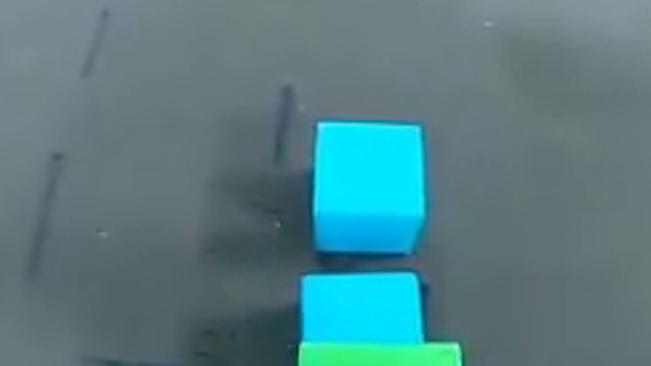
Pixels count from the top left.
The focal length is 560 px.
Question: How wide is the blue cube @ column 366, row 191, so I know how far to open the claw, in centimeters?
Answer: 3.1 centimeters

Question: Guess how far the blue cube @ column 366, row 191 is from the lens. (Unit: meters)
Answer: 0.154 meters

